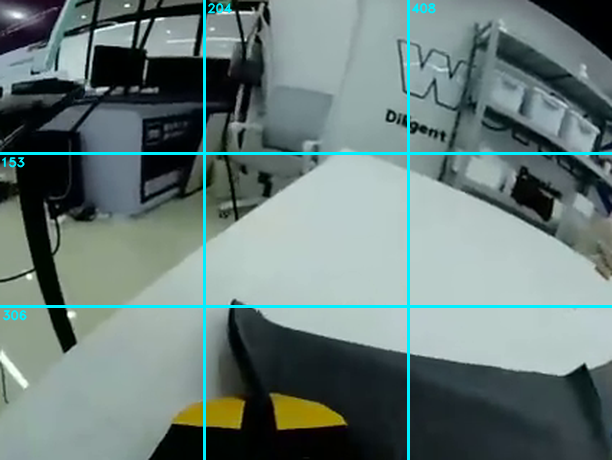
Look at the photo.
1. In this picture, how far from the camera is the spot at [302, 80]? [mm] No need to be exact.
roughly 2082 millimeters
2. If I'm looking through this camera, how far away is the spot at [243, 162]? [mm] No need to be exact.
roughly 2054 millimeters
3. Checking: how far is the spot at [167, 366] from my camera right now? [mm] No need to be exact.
roughly 136 millimeters
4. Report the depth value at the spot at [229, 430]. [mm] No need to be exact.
roughly 71 millimeters
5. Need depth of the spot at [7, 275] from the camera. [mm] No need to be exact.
roughly 1026 millimeters
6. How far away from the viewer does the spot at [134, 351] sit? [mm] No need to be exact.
roughly 138 millimeters
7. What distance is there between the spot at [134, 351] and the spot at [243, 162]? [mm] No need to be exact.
roughly 2016 millimeters
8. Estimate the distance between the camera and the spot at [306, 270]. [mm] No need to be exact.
roughly 257 millimeters
